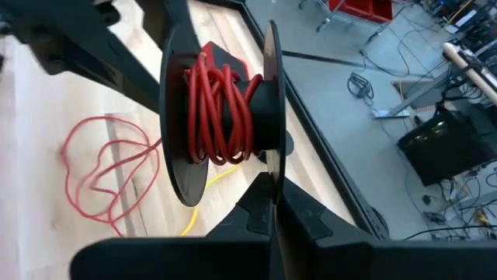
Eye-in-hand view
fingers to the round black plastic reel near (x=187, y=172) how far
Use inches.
1.5 inches
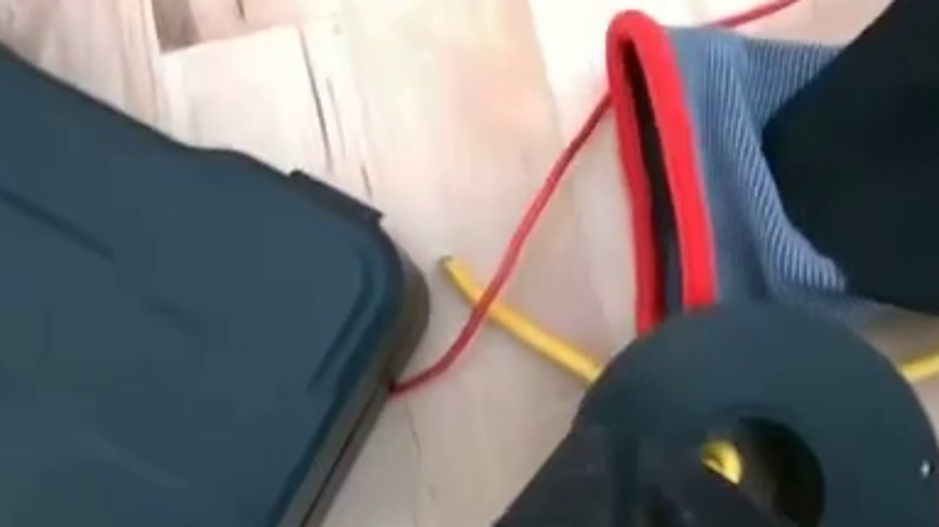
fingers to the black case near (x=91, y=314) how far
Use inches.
4.0 inches
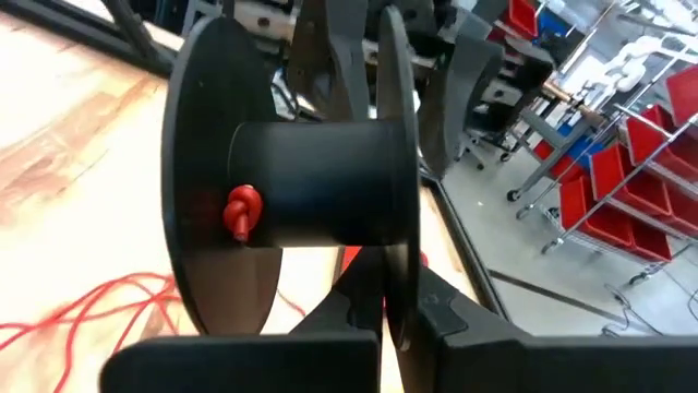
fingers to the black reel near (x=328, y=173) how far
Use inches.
1.5 inches
